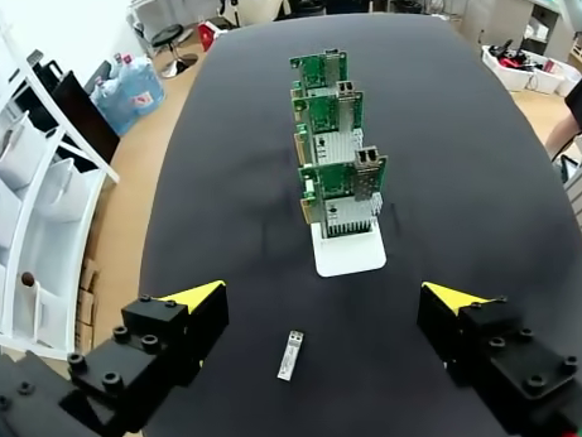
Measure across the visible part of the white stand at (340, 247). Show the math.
Actual size ≈ 8.1 cm
Opposite edges: (313, 251), (382, 241)
Size in the image = √((382 - 313)² + (251 - 241)²) = 70 px
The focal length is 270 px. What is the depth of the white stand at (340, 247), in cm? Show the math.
Depth = focal length · actual size / size in the image = 270 · 8.1 / 70 = 31.2 cm
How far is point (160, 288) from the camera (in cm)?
28.4
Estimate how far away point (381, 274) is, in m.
0.287
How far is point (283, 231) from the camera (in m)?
0.323
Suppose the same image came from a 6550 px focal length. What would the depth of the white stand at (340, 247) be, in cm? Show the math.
Depth = focal length · actual size / size in the image = 6550 · 8.1 / 70 = 757.9 cm
